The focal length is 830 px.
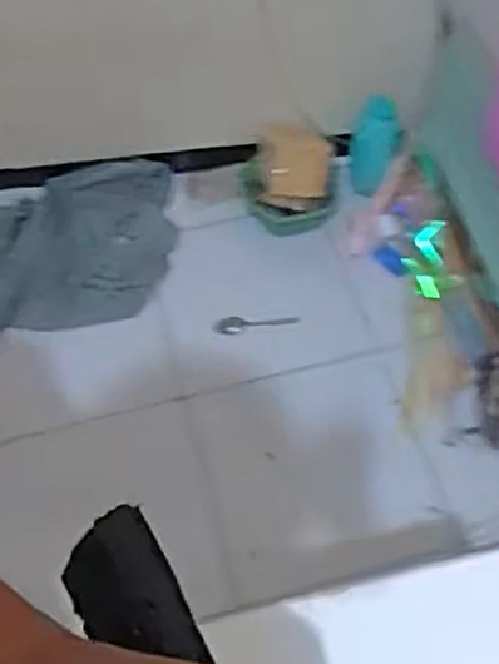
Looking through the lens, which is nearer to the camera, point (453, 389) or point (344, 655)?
point (344, 655)

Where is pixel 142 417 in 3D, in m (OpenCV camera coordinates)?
(-0.201, 0.159, 1.589)

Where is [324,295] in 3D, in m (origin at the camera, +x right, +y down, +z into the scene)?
(0.151, -0.076, 1.696)

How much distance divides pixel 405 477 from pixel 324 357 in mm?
271

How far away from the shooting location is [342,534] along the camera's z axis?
1.495 meters

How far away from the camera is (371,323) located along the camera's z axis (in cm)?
166.2

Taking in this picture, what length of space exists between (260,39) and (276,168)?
0.289m

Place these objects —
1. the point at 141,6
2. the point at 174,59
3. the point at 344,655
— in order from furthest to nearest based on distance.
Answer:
the point at 174,59, the point at 141,6, the point at 344,655

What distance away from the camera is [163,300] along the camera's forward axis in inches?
66.06

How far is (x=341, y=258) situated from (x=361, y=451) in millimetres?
406

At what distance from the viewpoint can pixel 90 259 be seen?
66.26 inches

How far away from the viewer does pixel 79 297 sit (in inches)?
65.62

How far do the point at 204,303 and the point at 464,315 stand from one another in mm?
514

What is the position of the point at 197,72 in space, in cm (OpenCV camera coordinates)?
(-10.7, -53.3, 166.7)

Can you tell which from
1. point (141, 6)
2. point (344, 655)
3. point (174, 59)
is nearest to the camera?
point (344, 655)

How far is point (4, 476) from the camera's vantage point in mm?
1547

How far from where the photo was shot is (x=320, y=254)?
1.730 meters

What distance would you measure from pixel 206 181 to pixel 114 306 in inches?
13.78

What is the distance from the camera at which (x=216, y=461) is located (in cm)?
156.4

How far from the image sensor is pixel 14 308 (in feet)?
5.396

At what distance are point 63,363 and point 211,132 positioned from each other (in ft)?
1.938

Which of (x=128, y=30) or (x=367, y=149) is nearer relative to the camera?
(x=128, y=30)
